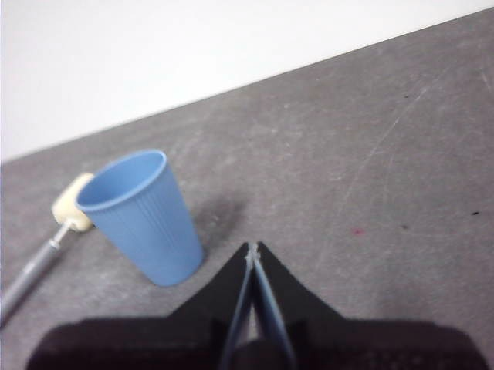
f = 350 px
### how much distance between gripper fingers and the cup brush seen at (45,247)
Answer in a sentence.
Measured from the fingertips, the cup brush seen at (45,247) is 0.38 m away.

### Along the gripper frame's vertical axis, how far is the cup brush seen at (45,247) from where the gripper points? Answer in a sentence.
The gripper's vertical error to the cup brush seen at (45,247), expressed in its own frame, is 0.15 m down.

